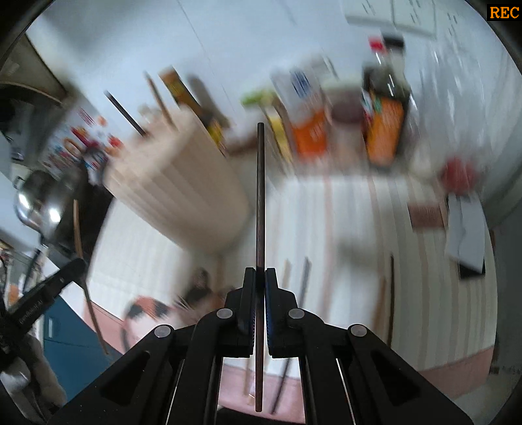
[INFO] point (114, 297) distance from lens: 37.0cm
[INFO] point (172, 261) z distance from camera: 36.6cm
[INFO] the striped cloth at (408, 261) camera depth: 23.9cm
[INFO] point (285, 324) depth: 7.3cm
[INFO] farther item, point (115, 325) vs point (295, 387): point (115, 325)
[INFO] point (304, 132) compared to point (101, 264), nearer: point (304, 132)
